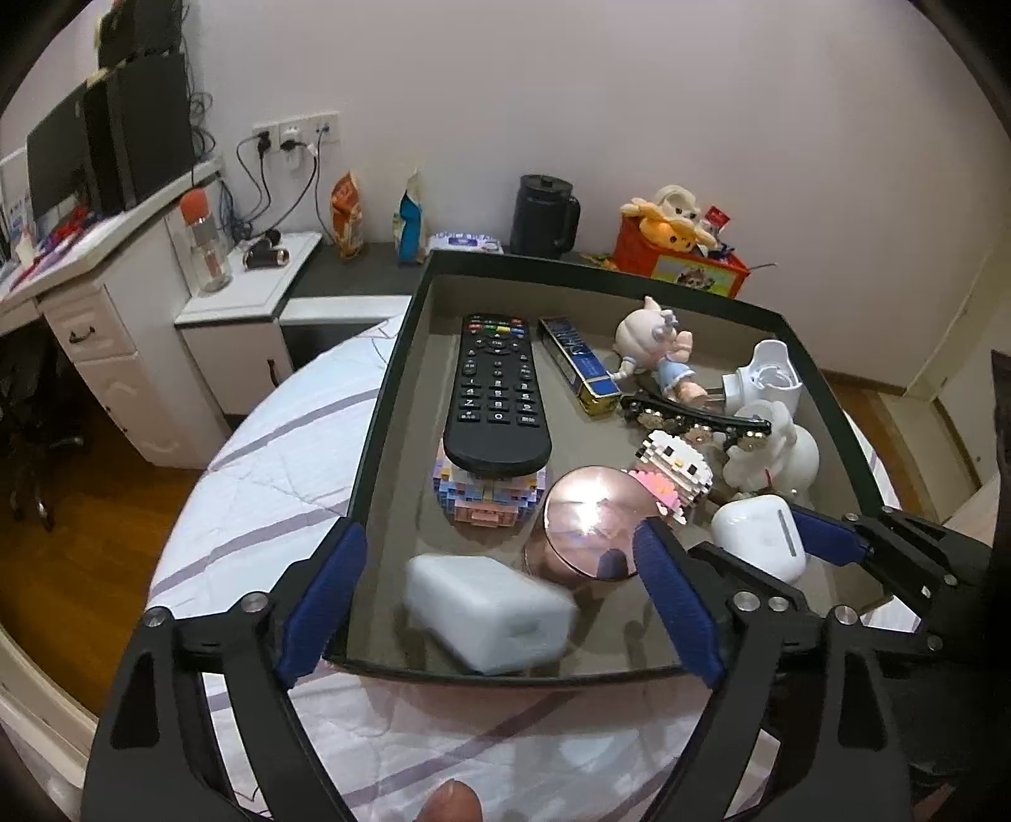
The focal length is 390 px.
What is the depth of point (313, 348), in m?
0.826
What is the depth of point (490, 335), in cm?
23.4
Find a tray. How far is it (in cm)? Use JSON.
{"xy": [619, 640], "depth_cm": 14.8}
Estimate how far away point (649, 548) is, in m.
0.102
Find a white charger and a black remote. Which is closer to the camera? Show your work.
White charger: at (500, 618), depth ≈ 10.6 cm
Black remote: at (496, 426), depth ≈ 16.5 cm
Comparison: 10.6 < 16.5
Closer: white charger
